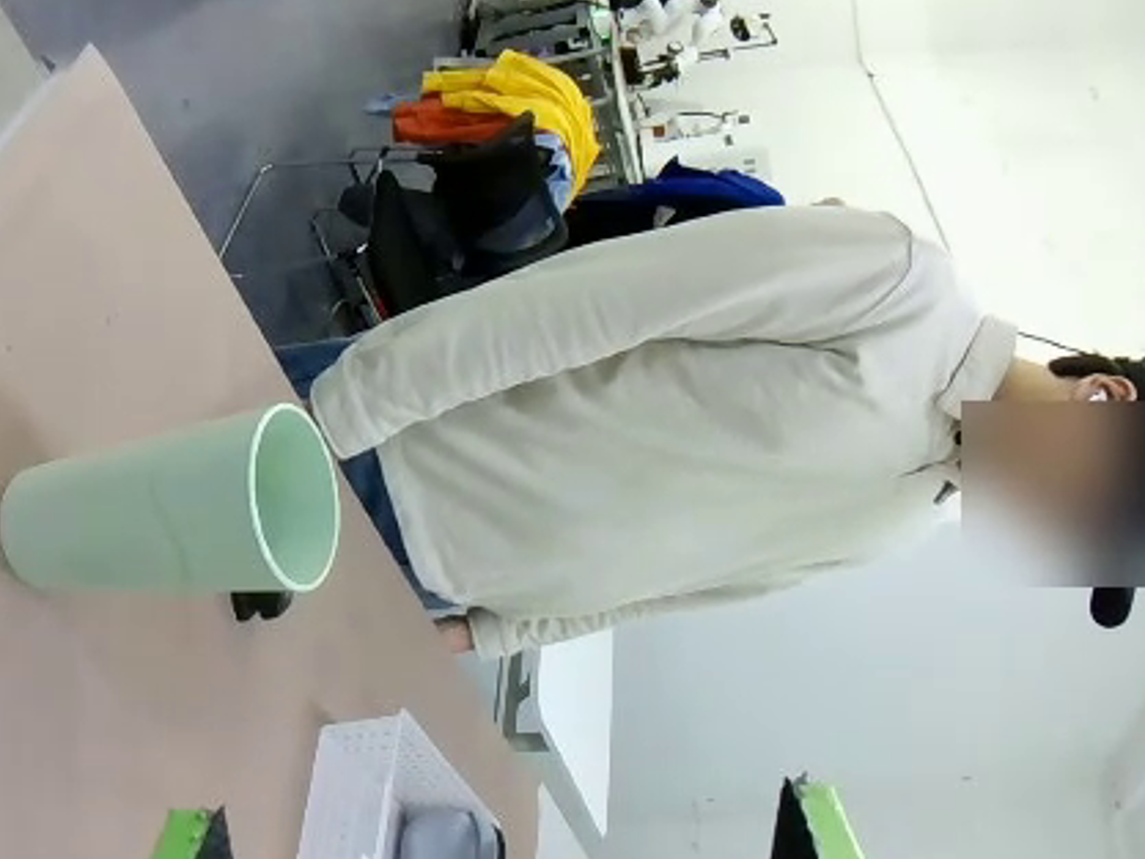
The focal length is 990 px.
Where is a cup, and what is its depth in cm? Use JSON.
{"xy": [204, 509], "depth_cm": 42.3}
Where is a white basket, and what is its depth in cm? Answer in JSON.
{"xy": [377, 769], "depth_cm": 76.5}
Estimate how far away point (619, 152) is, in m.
4.349
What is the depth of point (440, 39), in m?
4.616
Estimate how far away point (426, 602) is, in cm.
110.4
